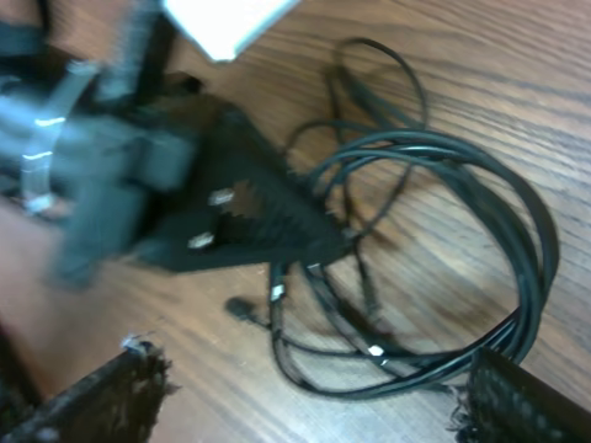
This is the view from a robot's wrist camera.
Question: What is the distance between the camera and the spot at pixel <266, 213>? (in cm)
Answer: 18.1 cm

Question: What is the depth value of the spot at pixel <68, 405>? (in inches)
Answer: 2.6 in

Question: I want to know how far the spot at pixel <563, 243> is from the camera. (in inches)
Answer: 8.3 in

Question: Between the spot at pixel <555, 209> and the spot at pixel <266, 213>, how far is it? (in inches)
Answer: 6.4 in

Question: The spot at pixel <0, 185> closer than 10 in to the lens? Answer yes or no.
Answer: Yes

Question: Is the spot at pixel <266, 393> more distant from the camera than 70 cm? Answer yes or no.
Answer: No

